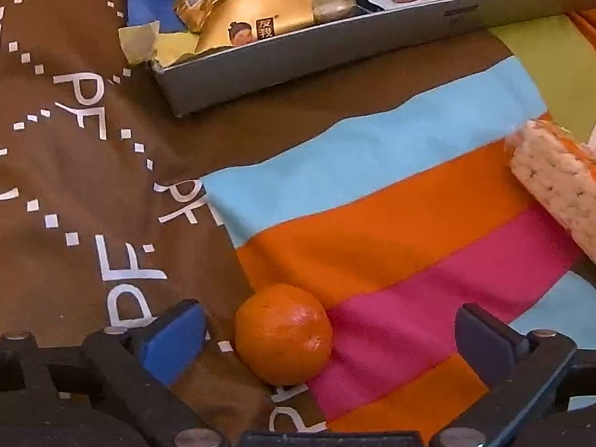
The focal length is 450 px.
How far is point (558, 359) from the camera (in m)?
0.083
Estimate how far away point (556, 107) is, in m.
0.241
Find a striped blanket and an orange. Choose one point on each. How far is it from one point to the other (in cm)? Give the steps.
Striped blanket: pixel (385, 221), depth: about 18.9 cm
Orange: pixel (283, 342), depth: about 14.5 cm
Gap in the image plane: about 5.5 cm
Depth gap = 18.9 - 14.5 = 4.4 cm
Distance = sqrt(gap in the image plane^2 + depth gap^2) = sqrt(5.5^2 + 4.4^2) = 7.0 cm
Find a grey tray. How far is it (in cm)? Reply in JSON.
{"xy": [326, 57], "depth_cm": 22.5}
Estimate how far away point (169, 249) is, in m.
0.173
